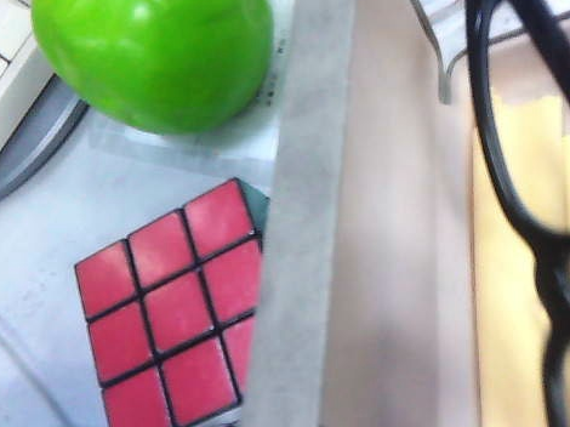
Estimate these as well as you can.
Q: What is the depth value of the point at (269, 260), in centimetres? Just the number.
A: 9.7
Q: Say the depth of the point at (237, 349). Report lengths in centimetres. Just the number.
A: 13.7
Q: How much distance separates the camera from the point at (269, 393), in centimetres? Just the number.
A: 8.6
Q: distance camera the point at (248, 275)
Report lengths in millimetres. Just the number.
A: 141
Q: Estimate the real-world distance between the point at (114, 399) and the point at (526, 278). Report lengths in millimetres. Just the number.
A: 114
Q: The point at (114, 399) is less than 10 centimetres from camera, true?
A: no
